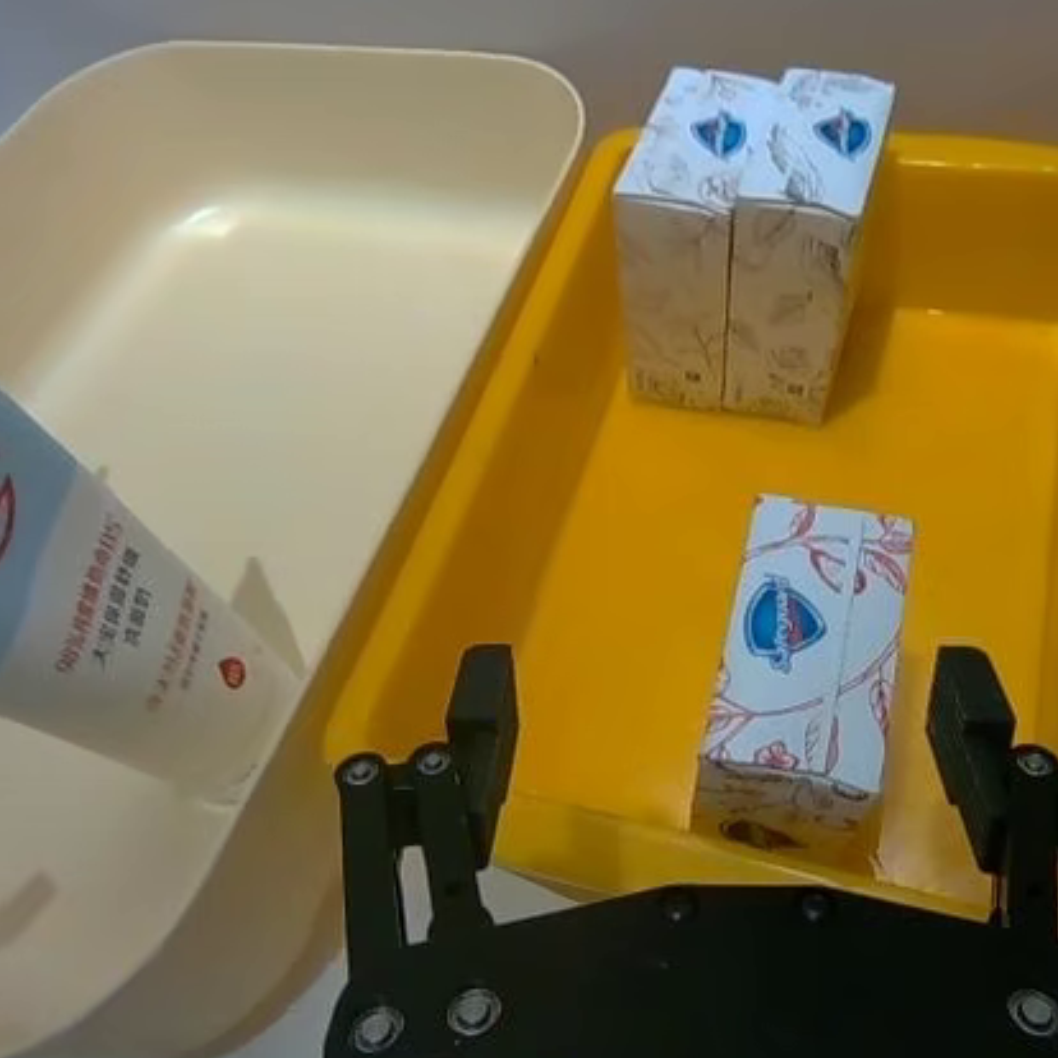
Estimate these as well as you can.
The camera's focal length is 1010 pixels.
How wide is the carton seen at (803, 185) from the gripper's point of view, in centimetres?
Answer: 3 cm.
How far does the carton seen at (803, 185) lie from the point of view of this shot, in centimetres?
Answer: 27 cm.
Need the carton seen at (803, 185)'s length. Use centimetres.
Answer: 11 cm.
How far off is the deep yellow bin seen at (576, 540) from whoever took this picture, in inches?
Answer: 13 in.
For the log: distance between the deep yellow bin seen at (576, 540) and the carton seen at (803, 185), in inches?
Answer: 5 in.
